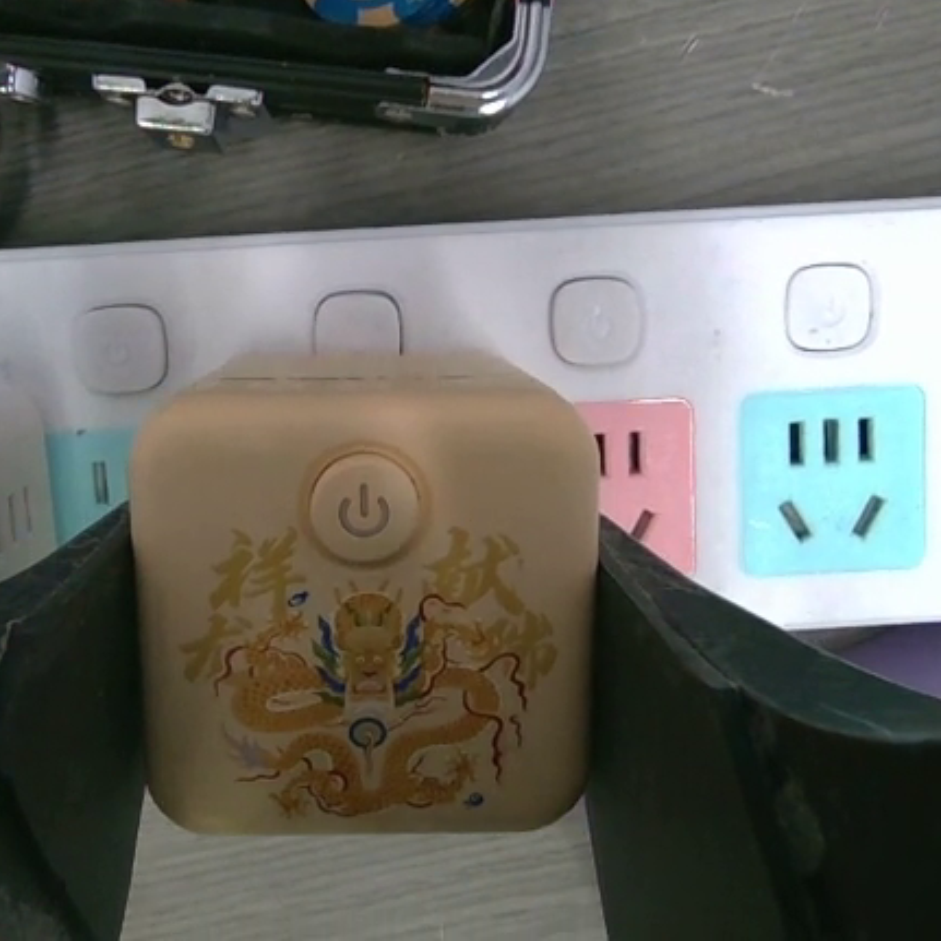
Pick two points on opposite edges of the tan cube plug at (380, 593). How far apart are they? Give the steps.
Physical size ≈ 5.4 cm
Edge pixels: (137, 596), (591, 591)
Apparent size = sqrt((591 - 137)^2 + (596 - 591)^2) = 454 px
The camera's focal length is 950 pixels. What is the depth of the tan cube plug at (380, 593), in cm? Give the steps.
Distance from the camera = focal length * physical size / apparent size = 950 * 5.4 / 454 = 11.3 cm
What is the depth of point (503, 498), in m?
0.110
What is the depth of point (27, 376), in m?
0.168
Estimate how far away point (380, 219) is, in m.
0.194
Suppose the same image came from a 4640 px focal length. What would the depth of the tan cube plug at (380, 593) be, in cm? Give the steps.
Distance from the camera = focal length * physical size / apparent size = 4640 * 5.4 / 454 = 55.2 cm
